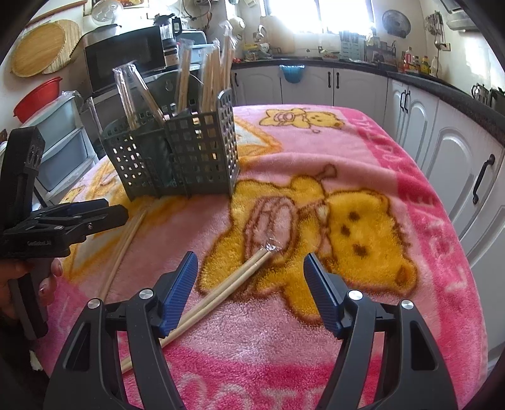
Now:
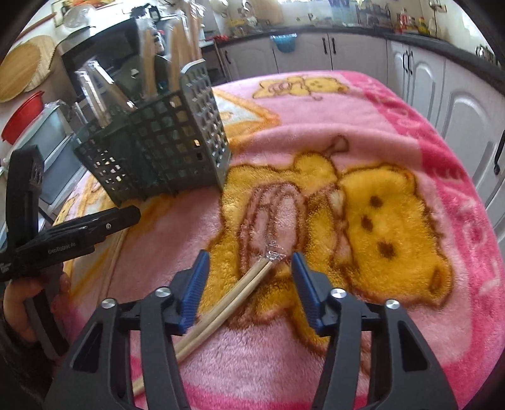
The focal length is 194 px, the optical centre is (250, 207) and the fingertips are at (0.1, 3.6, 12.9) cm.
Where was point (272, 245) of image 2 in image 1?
[271, 239]
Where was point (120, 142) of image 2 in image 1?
[148, 142]
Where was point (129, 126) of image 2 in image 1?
[165, 131]
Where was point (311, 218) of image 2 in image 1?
[302, 224]
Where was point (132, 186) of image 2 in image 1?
[151, 184]
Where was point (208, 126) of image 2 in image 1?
[228, 144]
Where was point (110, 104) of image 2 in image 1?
[138, 107]
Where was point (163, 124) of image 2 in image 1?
[194, 136]
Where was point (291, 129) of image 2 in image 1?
[291, 155]
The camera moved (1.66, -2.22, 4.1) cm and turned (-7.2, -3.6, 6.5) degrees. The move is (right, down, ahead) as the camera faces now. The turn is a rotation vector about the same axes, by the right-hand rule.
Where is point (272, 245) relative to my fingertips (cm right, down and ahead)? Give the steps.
In image 1: (271, 239)
Lens distortion: small
With the camera's turn undone = (271, 239) rotated by (7.2, 3.6, -6.5) degrees = (285, 211)
Parallax in y = 211 - 245 = -34 px
Pixels from centre = 211 - 207 = 4 px
Depth = (focal length · move down - pixels from centre · move ahead) / parallax = (194 · (-2.22) - 4 · 4.1) / (-34) = (-430.68 - 16.4) / (-34) = -447.08 / (-34) = 13.1 cm
Right of the camera = (x - centre x) · depth / focal length = (272 - 250) · 13.1 / 194 = 1.5 cm
Down from the camera = (y - centre y) · depth / focal length = (245 - 207) · 13.1 / 194 = 2.6 cm
From the fingertips = (right, down, depth) - fingertips = (1.5, 2.6, 13.1) - (0.1, 3.6, 12.9) = (1.4, -1.0, 0.2) cm
If I closed now, would that point be between the fingertips? yes
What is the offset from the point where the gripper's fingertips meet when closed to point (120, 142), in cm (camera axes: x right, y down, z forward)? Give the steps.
In image 1: (148, 142)
Lens distortion: too large to triangulate
Depth ≈ 15.3 cm
Right of the camera ≈ -13.0 cm
Down from the camera ≈ -6.5 cm
From the fingertips = (right, down, depth) - fingertips = (-13.0, -6.5, 15.3) - (0.1, 3.6, 12.9) = (-13.1, -10.1, 2.4) cm
If I closed now, would that point be between the fingertips? no
